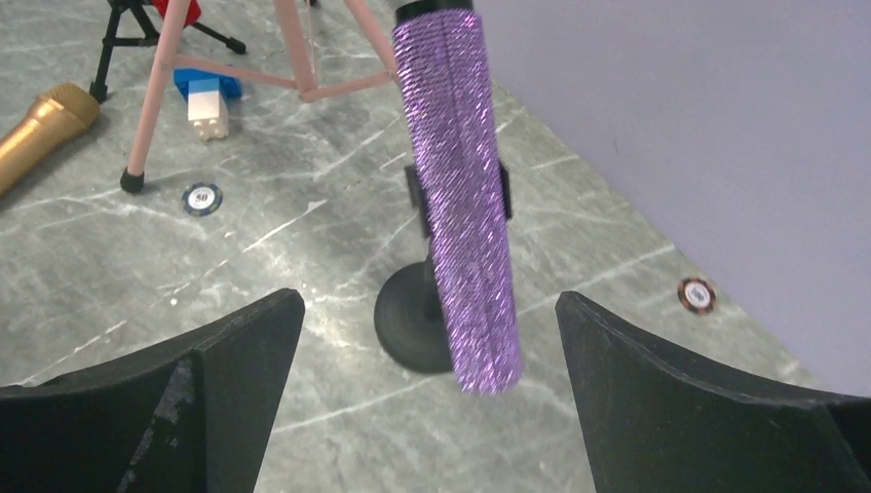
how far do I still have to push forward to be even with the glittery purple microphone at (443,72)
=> 9.4 cm
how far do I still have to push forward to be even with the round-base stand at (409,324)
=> 12.9 cm
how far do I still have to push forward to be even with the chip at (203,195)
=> 25.8 cm
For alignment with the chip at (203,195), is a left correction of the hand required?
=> Yes
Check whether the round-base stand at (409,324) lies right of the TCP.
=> No
